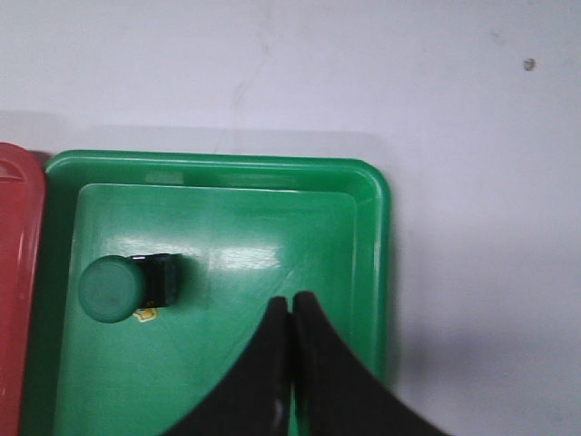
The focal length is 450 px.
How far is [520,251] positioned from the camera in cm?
32.3

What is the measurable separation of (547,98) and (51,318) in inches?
15.53

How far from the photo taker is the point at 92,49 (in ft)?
1.166

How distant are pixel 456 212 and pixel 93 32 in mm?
313

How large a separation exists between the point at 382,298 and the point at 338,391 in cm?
23.4

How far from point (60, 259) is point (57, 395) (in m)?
0.097

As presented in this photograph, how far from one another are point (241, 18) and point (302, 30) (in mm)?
49

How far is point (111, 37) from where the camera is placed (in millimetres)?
356

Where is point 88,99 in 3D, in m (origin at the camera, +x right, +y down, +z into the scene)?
(-0.155, -0.084, 0.351)

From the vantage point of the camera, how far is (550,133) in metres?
0.331

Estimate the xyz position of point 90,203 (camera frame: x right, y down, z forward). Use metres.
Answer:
(-0.148, -0.003, 0.339)

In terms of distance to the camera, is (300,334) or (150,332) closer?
(300,334)

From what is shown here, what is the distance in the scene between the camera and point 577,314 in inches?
12.45

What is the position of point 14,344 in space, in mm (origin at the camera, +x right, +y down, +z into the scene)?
(-182, 91, 300)

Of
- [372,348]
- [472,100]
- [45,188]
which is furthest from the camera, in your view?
[472,100]

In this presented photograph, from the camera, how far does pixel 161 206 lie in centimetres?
33.8

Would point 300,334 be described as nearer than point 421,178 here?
Yes

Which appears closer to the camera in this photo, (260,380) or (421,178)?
(260,380)

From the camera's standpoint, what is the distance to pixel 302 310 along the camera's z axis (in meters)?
0.102

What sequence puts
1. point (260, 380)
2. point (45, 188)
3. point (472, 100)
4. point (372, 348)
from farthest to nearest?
point (472, 100) > point (45, 188) > point (372, 348) > point (260, 380)

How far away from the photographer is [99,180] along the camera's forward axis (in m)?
0.336

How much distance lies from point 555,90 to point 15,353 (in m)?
0.422

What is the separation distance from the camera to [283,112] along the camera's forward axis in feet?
1.118
